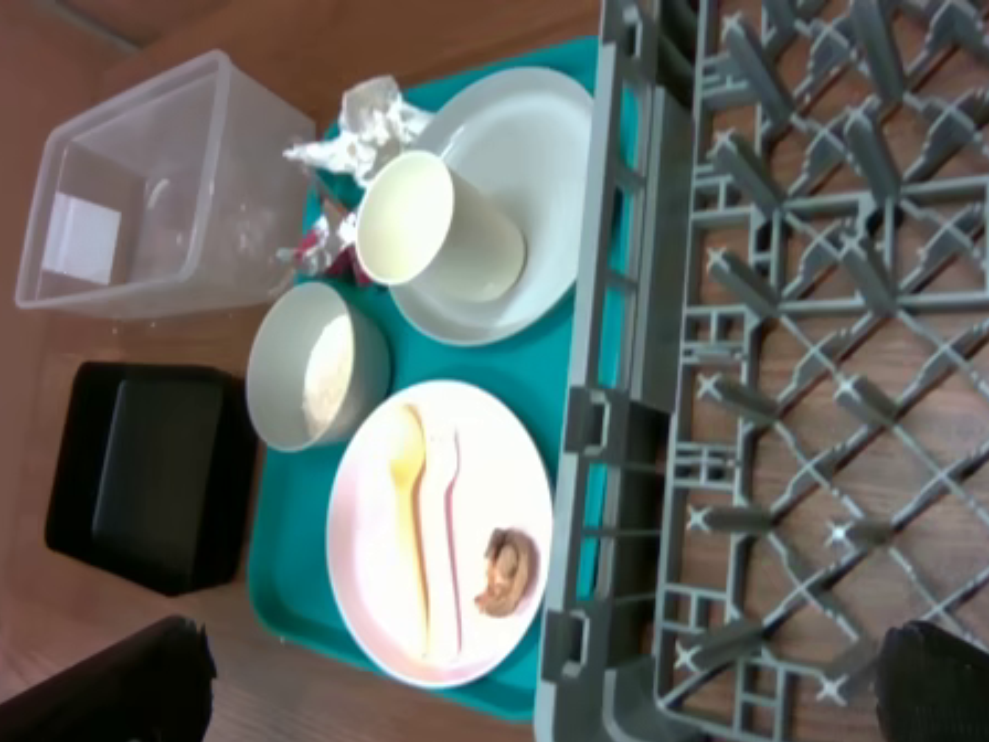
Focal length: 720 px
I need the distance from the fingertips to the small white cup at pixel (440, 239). Close to 32 cm.
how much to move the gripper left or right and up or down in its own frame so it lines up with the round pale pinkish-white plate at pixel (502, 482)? The gripper should go 3 cm to the left and 16 cm down.
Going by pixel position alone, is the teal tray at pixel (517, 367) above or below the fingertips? The teal tray at pixel (517, 367) appears above the fingertips in the camera image.
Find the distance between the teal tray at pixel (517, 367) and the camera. About 45 cm from the camera.
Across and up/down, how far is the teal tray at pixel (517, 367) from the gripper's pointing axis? Aligning the claw with the teal tray at pixel (517, 367) in the end effector's frame takes 2 cm to the left and 10 cm down.
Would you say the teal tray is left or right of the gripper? That's left.
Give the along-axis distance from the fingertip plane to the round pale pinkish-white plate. 31 cm more.
